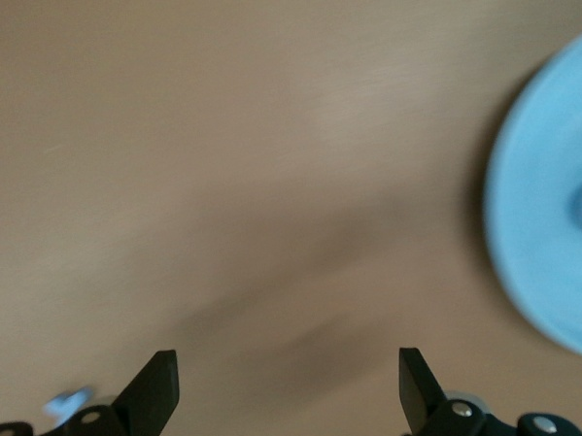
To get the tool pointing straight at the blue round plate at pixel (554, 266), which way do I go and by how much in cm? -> Right: 15.8cm / up: 2.4cm
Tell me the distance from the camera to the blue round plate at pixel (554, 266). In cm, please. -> 22.6cm
